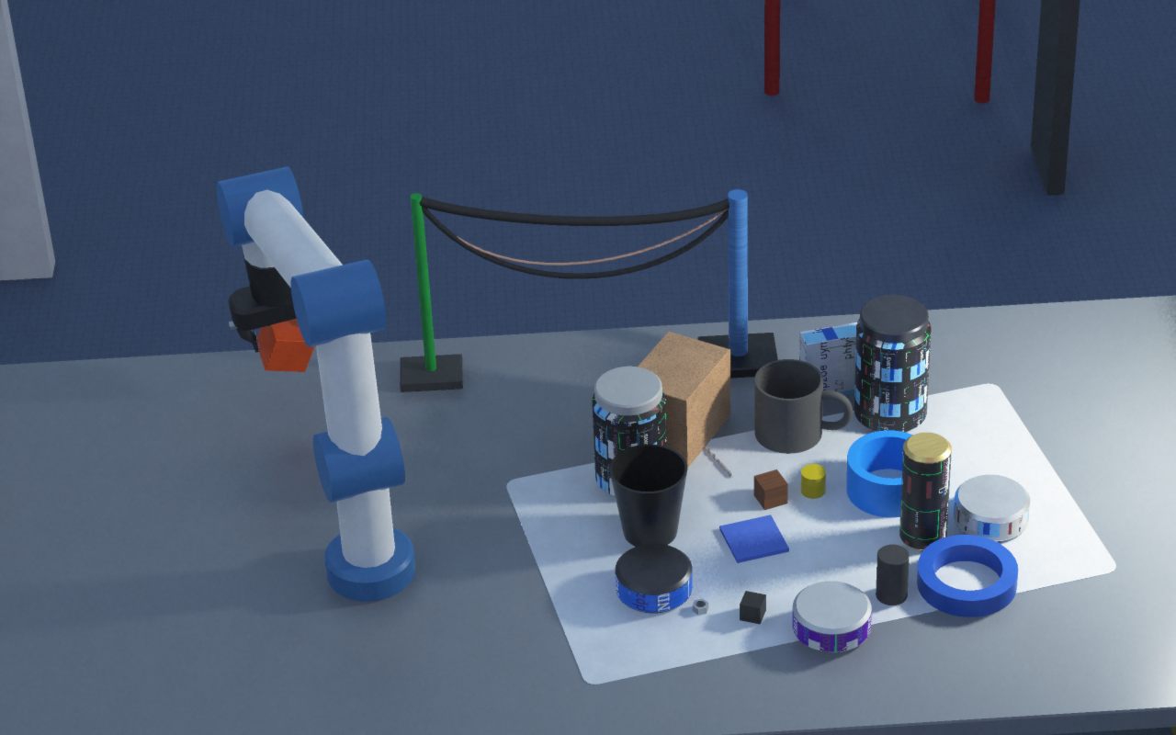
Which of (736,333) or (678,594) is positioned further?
(736,333)

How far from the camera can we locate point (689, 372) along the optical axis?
321.1 centimetres

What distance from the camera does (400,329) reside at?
4.498 meters

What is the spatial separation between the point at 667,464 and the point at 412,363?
1.383 ft

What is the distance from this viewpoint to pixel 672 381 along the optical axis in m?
3.198

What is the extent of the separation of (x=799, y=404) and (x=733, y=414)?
0.128 meters

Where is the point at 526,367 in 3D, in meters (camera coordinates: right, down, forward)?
(-0.075, -0.001, 3.398)

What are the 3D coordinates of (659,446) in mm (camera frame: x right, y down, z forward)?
(80, 89, 3116)

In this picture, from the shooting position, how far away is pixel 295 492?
321.9cm

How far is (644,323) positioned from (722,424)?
1.208 meters

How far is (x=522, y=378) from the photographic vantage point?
133.10 inches

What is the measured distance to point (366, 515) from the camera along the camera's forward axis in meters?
3.012

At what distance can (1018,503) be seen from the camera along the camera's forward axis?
3.103 meters

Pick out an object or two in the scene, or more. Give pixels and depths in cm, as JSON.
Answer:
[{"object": "cylinder", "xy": [892, 574], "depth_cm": 299.8}]

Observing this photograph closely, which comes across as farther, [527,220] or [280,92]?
[280,92]

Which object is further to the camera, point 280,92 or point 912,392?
point 280,92

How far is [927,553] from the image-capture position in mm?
3056

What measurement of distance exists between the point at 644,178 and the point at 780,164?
9.49 inches
